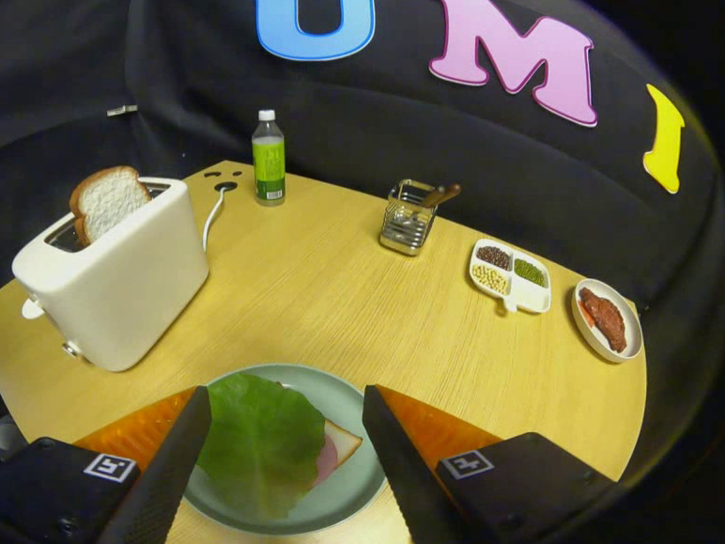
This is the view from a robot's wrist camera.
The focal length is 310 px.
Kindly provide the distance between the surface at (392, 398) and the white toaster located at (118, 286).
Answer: Close to 27.1 centimeters.
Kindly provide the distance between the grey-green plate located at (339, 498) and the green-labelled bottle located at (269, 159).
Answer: Close to 58.6 centimeters.
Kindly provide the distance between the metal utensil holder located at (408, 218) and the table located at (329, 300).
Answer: Close to 19.2 centimeters.
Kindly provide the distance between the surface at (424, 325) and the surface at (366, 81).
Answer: Close to 54.3 centimeters.
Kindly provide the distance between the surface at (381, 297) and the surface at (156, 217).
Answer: Close to 31.0 centimeters.
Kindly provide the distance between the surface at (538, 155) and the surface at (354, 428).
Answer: Close to 61.9 centimeters.
